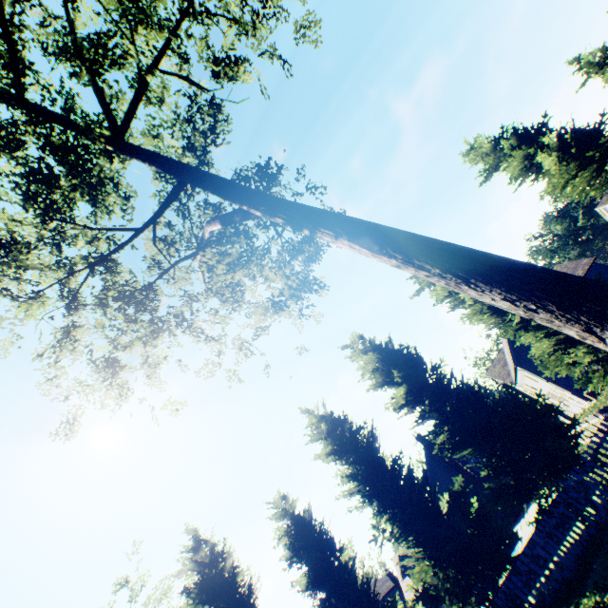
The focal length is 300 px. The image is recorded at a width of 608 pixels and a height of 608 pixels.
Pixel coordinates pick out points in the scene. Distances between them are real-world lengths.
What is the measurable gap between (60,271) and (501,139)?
24.3m

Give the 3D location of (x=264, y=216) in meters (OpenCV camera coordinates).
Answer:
(-0.84, -1.87, 6.48)

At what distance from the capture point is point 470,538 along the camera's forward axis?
11922mm

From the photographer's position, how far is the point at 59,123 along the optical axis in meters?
8.20

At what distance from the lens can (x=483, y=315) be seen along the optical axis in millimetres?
16719

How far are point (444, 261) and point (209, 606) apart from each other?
20.0 meters

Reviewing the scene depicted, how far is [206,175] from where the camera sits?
276 inches

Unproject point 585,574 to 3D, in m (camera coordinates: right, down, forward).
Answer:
(8.11, 7.79, 8.76)

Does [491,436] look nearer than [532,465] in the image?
No

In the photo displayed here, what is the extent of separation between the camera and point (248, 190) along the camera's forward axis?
657 centimetres

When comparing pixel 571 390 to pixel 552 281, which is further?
pixel 571 390

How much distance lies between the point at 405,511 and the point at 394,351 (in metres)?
7.30

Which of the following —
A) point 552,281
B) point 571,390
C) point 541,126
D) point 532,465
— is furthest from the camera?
point 571,390

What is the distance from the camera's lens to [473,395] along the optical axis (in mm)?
13773

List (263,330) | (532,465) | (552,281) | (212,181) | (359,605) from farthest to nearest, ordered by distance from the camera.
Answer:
(359,605)
(532,465)
(263,330)
(212,181)
(552,281)

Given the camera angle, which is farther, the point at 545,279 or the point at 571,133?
the point at 571,133

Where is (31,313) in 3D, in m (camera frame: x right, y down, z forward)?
(-8.61, 0.32, 9.62)

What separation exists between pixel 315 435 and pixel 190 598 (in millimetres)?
10396

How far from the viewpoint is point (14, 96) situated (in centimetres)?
820

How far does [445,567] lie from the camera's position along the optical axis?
13.1 m

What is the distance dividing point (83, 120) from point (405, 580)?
5066 centimetres

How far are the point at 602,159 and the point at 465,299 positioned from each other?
9836 millimetres

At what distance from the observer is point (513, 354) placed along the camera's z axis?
1356 inches
